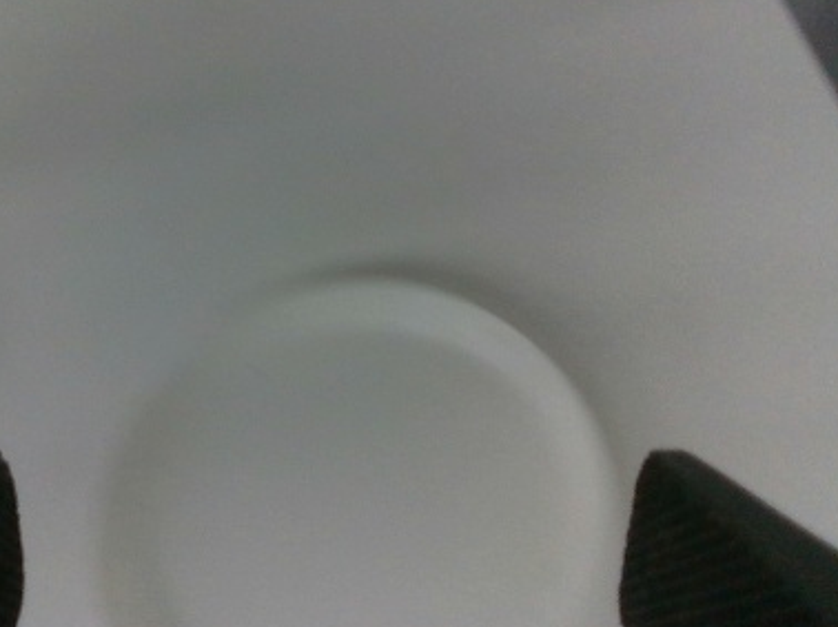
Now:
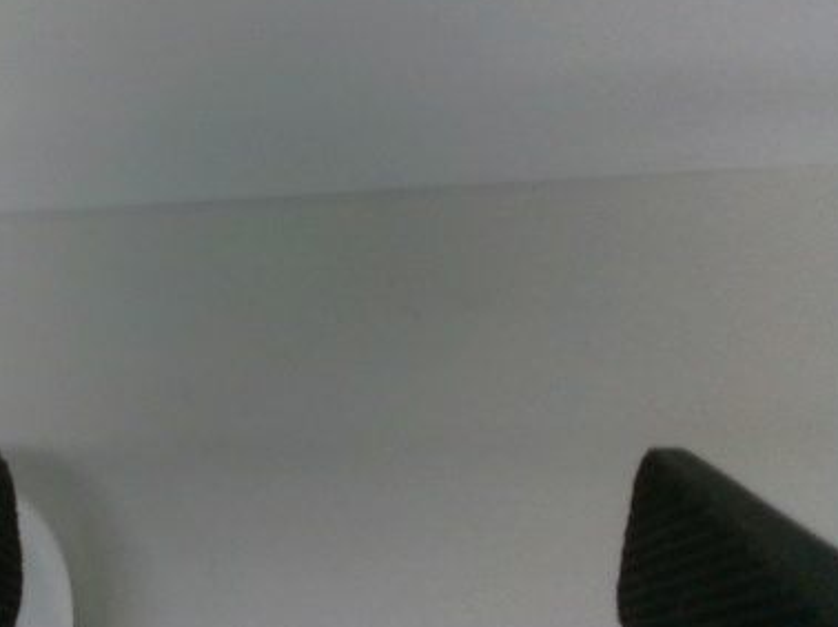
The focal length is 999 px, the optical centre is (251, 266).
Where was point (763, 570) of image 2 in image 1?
on the gripper
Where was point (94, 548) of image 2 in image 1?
out of view
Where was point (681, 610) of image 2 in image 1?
on the gripper
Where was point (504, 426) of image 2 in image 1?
[301, 75]
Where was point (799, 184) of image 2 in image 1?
out of view
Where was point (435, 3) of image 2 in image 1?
out of view
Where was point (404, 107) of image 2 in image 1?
out of view
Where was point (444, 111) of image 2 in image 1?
out of view
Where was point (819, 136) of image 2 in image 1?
out of view
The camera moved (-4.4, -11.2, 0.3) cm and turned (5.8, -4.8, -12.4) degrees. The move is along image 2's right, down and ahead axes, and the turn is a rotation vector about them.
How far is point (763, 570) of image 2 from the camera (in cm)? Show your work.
Same point in image 1: it moves with the camera, so can't triangulate
Depth by eye ≈ 8.9 cm
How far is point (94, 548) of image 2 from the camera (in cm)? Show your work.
Same point in image 1: out of view, so can't triangulate
Depth by eye ≈ 48.8 cm
